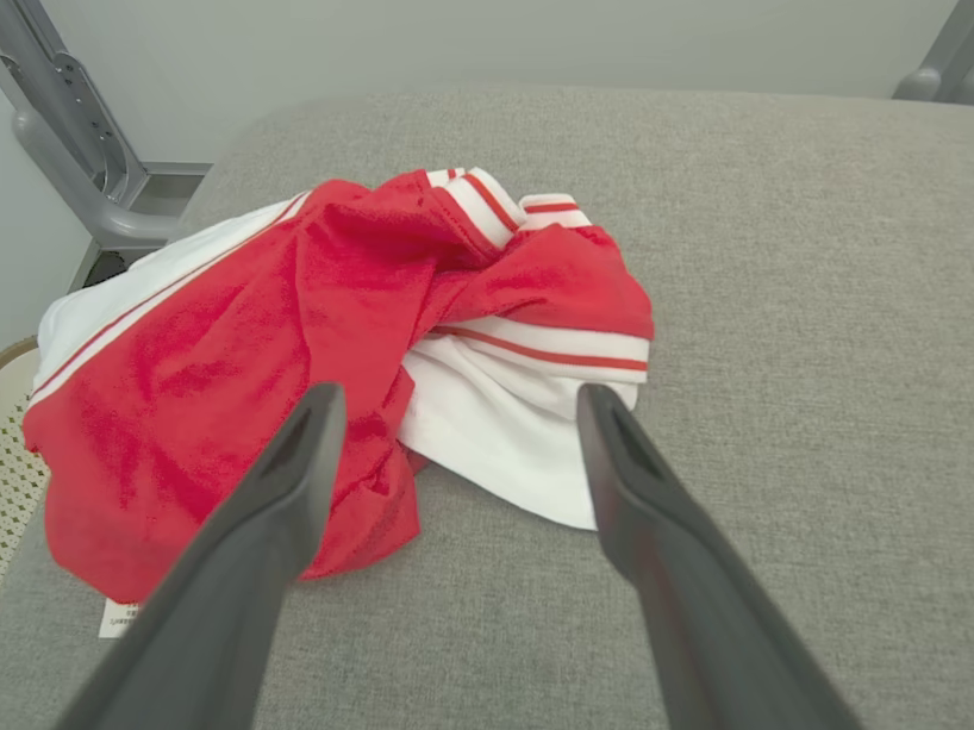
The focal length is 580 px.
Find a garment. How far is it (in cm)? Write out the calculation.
Pixel: (424, 291)
Edges: (25, 433), (650, 319)
Size in the image = √((650 − 25)² + (433 − 319)²) = 635 px
True size ≈ 23.3 cm
Depth = focal length × true size / size in the image = 580 × 23.3 / 635 = 21.3 cm
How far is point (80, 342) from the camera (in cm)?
23.7
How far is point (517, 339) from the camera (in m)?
0.211
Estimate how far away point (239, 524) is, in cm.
7.4
